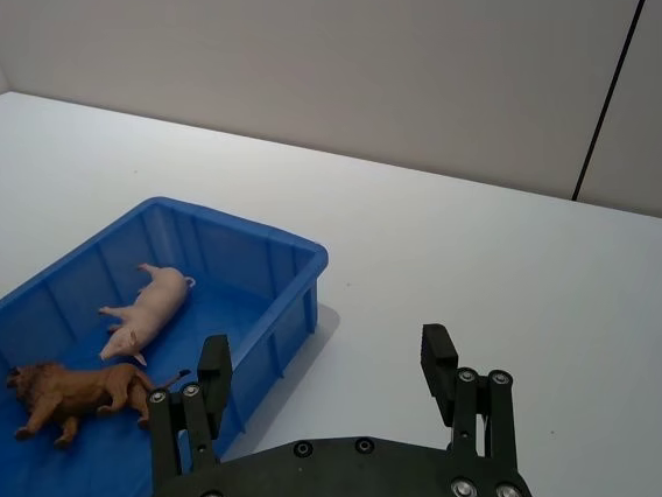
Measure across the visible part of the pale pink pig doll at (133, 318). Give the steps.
Real size ≈ 8.3 cm
Opposite edges: (111, 356), (164, 267)
Size in the image = sqrt((164 - 111)^2 + (356 - 267)^2) = 104 px
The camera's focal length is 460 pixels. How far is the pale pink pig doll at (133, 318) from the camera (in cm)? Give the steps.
Depth = focal length * real size / size in the image = 460 * 8.3 / 104 = 36.7 cm
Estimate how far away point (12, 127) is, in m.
0.73
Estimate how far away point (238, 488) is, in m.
0.10
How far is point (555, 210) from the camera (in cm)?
48.9
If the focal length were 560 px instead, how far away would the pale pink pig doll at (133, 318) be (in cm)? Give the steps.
Depth = focal length * real size / size in the image = 560 * 8.3 / 104 = 44.7 cm
